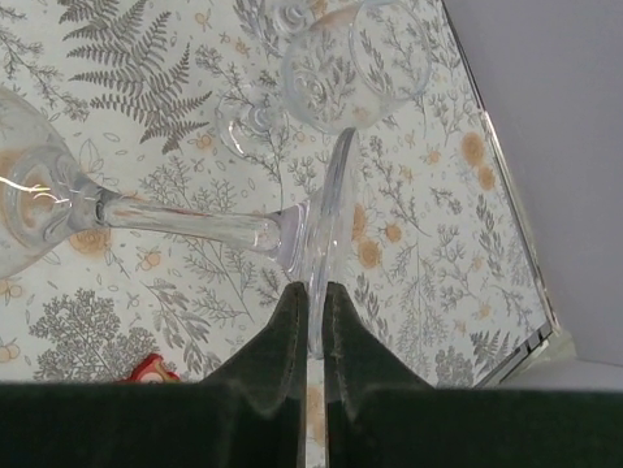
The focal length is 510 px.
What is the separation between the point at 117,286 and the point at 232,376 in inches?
13.50

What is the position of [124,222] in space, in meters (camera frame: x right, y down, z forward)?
(-0.058, -0.003, 0.160)

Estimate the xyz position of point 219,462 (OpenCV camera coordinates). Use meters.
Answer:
(-0.006, 0.015, 0.033)

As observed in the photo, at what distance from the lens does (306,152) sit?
1.597 ft

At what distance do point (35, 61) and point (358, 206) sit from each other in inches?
11.91

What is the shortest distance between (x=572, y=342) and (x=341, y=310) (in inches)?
26.67

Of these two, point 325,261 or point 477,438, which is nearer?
point 477,438

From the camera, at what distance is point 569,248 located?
63.1 cm

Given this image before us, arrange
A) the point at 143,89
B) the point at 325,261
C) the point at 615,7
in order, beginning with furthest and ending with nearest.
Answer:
the point at 615,7 > the point at 143,89 > the point at 325,261

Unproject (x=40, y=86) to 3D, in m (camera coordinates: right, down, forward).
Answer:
(-0.197, -0.108, 0.374)

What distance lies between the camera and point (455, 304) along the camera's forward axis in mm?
580

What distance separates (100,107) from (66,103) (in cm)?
2.4

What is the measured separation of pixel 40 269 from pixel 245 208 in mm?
166

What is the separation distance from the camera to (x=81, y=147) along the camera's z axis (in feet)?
1.268

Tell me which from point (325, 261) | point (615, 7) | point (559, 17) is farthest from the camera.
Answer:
point (559, 17)

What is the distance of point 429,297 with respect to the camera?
560 mm

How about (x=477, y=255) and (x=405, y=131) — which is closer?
(x=405, y=131)

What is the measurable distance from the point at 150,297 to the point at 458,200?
0.360 m

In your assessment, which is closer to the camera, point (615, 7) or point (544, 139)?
point (615, 7)

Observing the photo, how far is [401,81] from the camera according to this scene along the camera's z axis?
1.005 feet

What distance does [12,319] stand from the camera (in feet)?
1.178

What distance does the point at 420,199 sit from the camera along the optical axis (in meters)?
0.559

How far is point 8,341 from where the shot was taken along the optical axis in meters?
0.357
